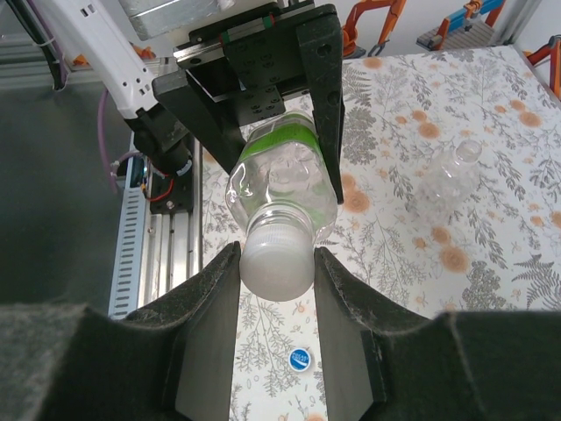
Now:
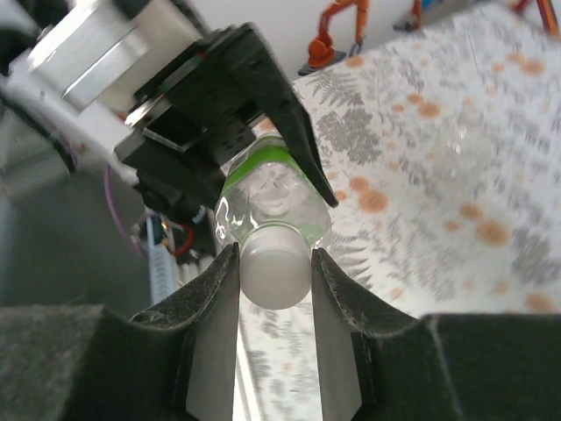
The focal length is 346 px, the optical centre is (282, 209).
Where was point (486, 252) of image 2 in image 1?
[444, 274]
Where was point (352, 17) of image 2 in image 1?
[383, 19]
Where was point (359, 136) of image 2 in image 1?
[359, 136]
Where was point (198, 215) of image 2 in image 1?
[184, 168]
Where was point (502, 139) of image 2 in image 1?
[486, 177]
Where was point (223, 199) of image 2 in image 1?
[243, 164]
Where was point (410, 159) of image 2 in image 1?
[400, 171]
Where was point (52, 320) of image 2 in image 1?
on the gripper
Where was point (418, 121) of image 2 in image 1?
[416, 138]
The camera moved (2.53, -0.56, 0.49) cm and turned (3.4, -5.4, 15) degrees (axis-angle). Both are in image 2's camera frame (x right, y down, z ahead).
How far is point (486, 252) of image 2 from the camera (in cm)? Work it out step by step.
Same point in image 1: (444, 274)
Lens distortion: small
Corrected for the turn = (444, 274) rotated by (-3.4, 5.4, -15) degrees = (502, 248)
Shift in x = 502 - 486 = 16 px
Pixels from centre = 502 - 282 = 220 px
Depth = (focal length * move right - pixels from centre * move ahead) / shift = (346 * 2.53 - 220 * 0.49) / 16 = (875.38 - 107.8) / 16 = 767.58 / 16 = 48.0 cm
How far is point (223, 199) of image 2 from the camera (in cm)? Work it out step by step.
Same point in image 1: (243, 164)
Lens distortion: small
Corrected for the turn = (243, 164) rotated by (-3.4, 5.4, -15) degrees = (268, 192)
Shift in x = 268 - 223 = 45 px
Pixels from centre = 268 - 282 = -14 px
Depth = (focal length * move right - pixels from centre * move ahead) / shift = (346 * 2.53 - (-14) * 0.49) / 45 = (875.38 - (-6.86)) / 45 = 882.24 / 45 = 19.6 cm
